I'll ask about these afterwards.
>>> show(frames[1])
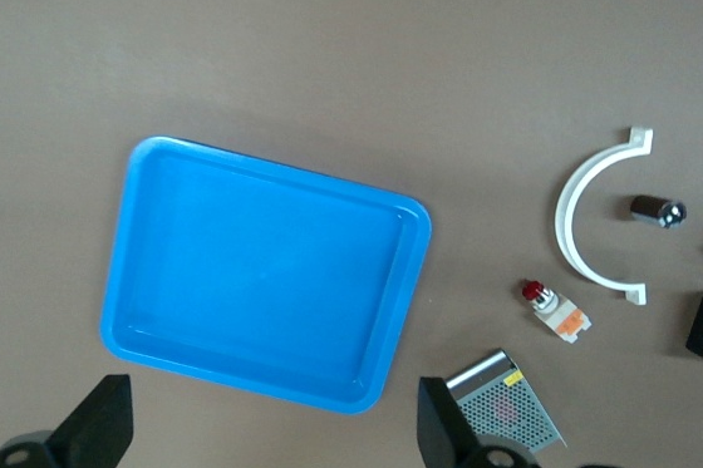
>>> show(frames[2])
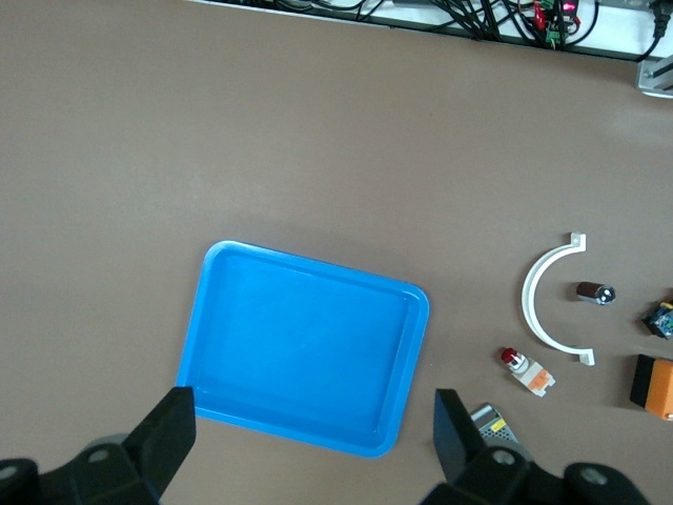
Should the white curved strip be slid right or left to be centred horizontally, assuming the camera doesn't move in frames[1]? left
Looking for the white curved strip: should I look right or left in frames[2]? right
